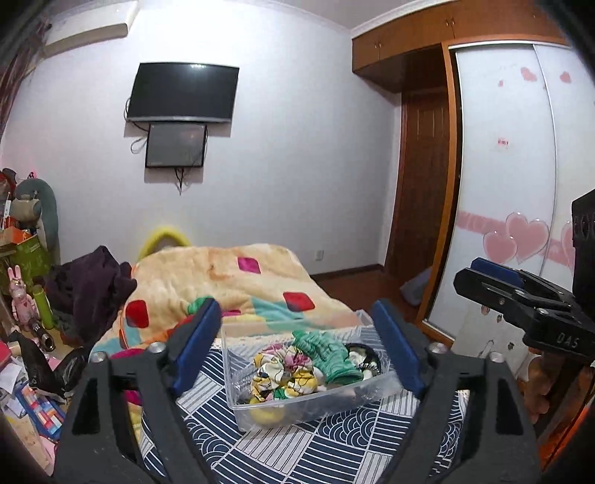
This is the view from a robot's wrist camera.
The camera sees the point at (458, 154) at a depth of 1.04 m.
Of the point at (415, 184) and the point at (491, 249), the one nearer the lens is the point at (491, 249).
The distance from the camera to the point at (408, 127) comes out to 1.98 m.
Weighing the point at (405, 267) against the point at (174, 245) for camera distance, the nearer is the point at (174, 245).
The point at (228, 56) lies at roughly 1.20 m from the camera.
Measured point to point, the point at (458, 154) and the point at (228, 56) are 1.68 m apart.
